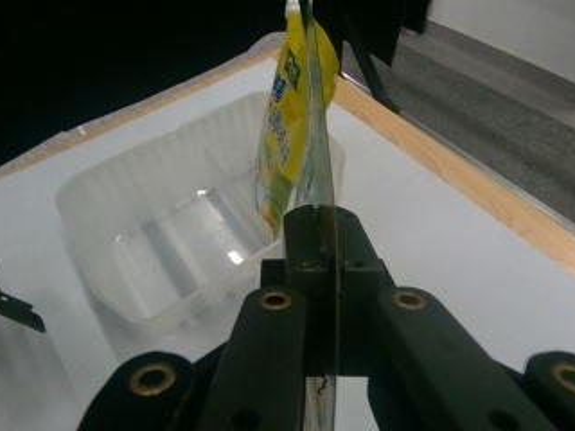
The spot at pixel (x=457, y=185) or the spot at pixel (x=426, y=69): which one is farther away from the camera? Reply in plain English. The spot at pixel (x=426, y=69) sits farther back.
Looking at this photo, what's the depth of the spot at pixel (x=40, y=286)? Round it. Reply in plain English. I'd say 38 cm.
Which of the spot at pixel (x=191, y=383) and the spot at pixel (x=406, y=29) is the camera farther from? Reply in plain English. I think the spot at pixel (x=406, y=29).
